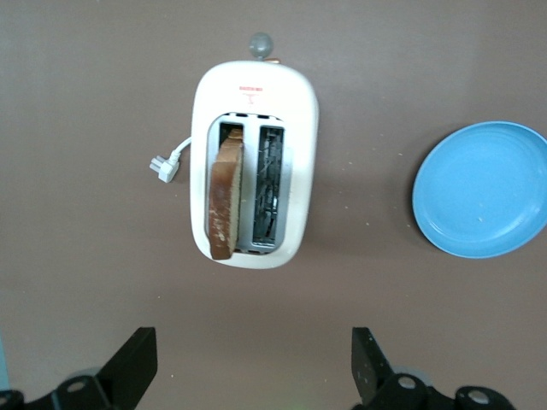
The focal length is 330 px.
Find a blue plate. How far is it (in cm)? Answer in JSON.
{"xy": [479, 196], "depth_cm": 48.3}
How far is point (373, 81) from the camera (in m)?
0.46
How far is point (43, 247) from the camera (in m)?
0.58
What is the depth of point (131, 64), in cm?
48.2
